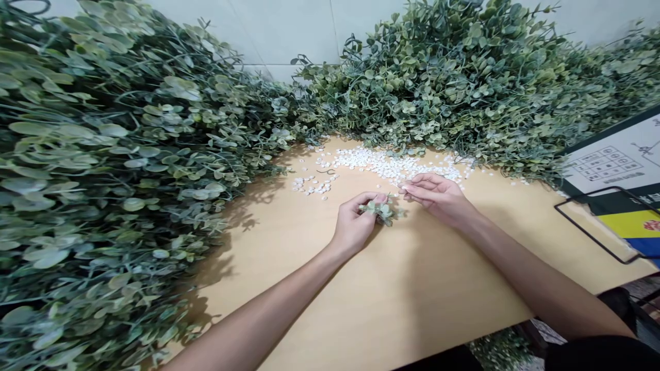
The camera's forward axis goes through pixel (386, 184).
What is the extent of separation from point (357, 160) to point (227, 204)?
0.263 metres

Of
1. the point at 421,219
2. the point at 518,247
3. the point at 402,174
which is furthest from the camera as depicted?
the point at 402,174

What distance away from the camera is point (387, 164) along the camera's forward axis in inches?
14.69

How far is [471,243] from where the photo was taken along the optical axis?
26.9cm

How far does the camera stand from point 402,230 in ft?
0.941

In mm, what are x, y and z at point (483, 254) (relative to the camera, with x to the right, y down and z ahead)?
(152, 146, 261)

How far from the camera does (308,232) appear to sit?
275 mm

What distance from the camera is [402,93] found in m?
0.343

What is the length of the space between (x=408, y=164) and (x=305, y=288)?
0.323m

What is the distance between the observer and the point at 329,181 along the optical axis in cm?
33.9

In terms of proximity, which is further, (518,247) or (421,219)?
(421,219)

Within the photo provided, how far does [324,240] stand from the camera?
0.882 ft

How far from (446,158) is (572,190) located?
267 mm

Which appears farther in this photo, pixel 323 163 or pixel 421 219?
pixel 323 163

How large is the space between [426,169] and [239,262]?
1.267ft

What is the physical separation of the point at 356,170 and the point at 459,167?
23.7 cm

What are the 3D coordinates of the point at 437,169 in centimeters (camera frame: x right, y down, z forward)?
(11.3, -4.5, 37.6)

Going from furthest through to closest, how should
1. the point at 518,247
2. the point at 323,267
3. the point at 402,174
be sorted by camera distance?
1. the point at 402,174
2. the point at 518,247
3. the point at 323,267

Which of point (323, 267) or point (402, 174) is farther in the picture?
point (402, 174)

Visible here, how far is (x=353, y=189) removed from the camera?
331mm

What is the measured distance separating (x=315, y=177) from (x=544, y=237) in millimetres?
459

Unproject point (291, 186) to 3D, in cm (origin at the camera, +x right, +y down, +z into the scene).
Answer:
(-18.9, 0.6, 32.8)

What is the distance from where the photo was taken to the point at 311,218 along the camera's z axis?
0.950ft
